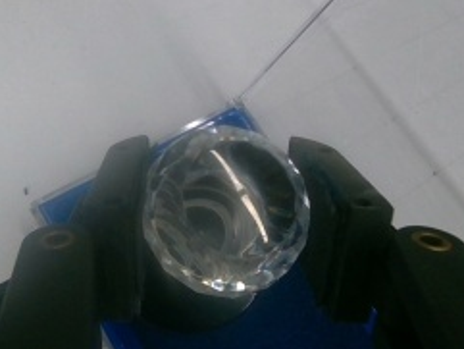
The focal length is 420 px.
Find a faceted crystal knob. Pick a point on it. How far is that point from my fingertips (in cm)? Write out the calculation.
Where the fingertips would meet: pixel (217, 186), depth ≈ 11.2 cm
Faceted crystal knob: pixel (226, 213), depth ≈ 8.9 cm
Ahead = object depth - fingertip depth = 8.9 - 11.2 = -2.3 cm
Right of the fingertips ≈ 0.0 cm
Down from the fingertips ≈ 0.4 cm
Total distance = √(ahead² + right² + down²) = √((-2.3)² + 0.0² + 0.4²) = 2.3 cm
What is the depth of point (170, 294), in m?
0.099
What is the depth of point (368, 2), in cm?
21.9
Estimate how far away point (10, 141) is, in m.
0.159
